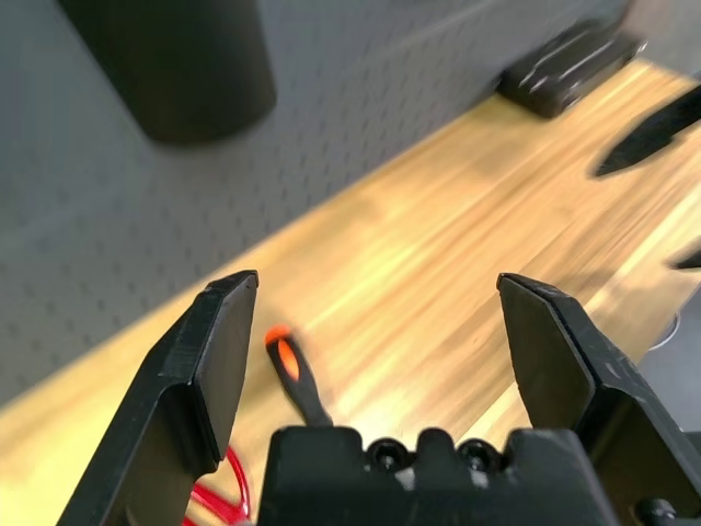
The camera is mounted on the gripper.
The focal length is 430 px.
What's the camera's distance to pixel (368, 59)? 353 millimetres.
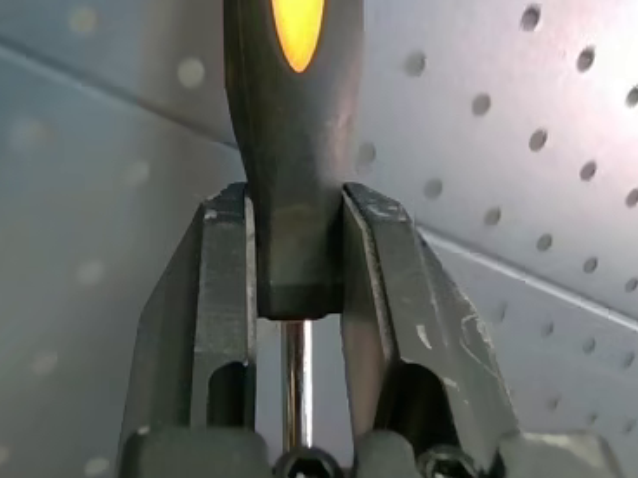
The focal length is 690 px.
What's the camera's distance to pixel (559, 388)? 254 millimetres.
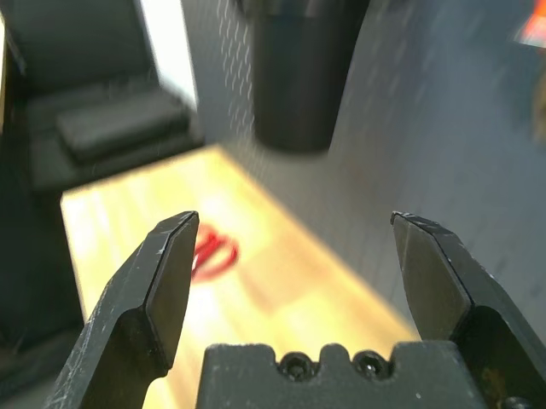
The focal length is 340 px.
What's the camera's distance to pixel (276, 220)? 505 millimetres.
